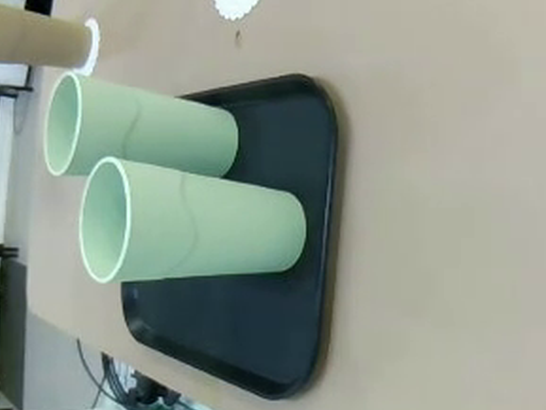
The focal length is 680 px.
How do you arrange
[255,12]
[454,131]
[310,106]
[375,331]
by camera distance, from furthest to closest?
1. [255,12]
2. [310,106]
3. [375,331]
4. [454,131]

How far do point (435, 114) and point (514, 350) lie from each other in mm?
164

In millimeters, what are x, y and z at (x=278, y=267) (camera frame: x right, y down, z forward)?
(4, 49, 536)

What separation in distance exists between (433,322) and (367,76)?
0.187m

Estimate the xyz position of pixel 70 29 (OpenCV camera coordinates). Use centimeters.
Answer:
(-28.5, -25.5, 92.6)

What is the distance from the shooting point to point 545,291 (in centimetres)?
36.7

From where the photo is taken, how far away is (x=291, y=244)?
530 mm

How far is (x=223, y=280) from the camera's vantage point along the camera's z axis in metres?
0.628

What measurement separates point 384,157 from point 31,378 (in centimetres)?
365.9

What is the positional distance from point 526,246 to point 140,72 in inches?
21.91

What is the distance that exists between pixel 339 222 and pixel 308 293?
6.3cm

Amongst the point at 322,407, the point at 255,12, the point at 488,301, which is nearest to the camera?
the point at 488,301

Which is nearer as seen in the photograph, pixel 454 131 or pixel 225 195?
pixel 454 131

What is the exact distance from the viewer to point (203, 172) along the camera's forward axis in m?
0.618

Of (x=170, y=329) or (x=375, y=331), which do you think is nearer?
(x=375, y=331)

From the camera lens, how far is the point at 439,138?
44.2cm

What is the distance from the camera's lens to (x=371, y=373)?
47.1 centimetres

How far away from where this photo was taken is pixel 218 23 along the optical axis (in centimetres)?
67.4

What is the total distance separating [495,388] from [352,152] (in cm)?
20.5

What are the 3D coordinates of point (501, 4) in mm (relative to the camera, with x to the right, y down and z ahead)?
(143, -130, 406)

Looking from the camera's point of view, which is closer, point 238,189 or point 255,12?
point 238,189

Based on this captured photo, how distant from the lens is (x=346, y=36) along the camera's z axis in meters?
0.520

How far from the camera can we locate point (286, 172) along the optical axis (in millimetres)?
565
